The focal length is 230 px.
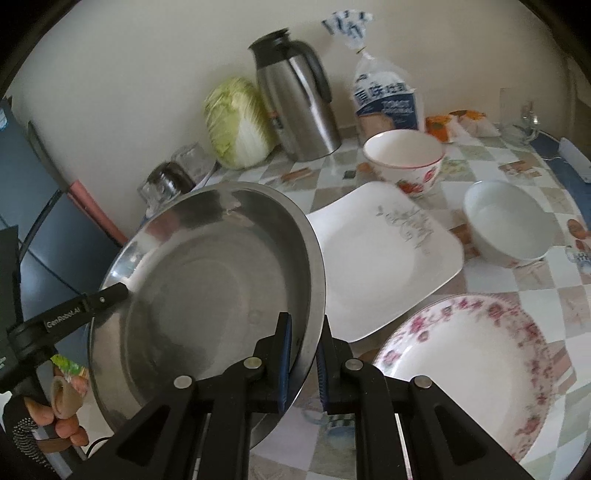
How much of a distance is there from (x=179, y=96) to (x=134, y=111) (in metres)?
0.236

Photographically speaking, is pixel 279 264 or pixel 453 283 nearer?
pixel 279 264

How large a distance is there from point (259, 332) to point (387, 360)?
4.08 inches

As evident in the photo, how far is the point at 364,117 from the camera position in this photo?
34.0cm

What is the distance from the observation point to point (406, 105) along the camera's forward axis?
28.6 cm

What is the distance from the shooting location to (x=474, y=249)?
0.666ft

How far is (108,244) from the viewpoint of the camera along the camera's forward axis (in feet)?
3.573

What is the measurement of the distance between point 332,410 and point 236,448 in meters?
0.037

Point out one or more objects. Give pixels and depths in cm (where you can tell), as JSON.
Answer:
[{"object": "round pink-floral plate", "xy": [477, 369], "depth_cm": 13.6}, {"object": "plain white bowl", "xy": [510, 229]}, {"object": "floral bowl", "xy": [405, 158], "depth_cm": 29.6}, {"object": "square white plate", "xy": [381, 259], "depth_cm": 23.8}, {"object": "big stainless steel basin", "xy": [207, 280], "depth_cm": 18.1}]

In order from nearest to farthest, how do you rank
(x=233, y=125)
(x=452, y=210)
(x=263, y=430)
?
(x=263, y=430), (x=452, y=210), (x=233, y=125)

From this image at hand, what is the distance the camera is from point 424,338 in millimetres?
168

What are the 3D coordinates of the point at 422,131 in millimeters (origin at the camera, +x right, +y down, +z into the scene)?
(225, -236, 322)

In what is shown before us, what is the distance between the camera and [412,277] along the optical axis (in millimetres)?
209

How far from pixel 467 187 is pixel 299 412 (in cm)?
35.9

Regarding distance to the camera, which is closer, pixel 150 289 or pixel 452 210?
pixel 150 289

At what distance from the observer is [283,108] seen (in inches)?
13.83

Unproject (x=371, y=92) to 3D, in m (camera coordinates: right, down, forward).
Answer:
(0.122, -0.285, 0.294)

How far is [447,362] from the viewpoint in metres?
0.152
